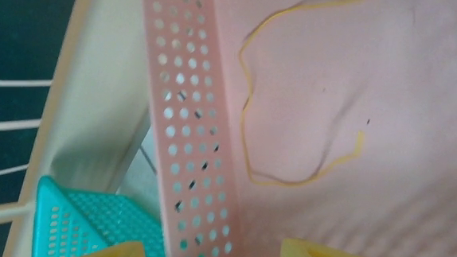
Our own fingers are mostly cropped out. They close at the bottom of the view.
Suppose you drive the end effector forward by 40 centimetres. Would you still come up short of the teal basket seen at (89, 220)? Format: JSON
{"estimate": false}
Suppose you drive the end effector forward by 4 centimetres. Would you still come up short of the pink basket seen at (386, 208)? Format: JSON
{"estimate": true}
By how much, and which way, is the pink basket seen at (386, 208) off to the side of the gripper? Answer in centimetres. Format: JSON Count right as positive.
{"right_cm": 11.5}
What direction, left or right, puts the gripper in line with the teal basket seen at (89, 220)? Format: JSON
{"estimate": "left"}
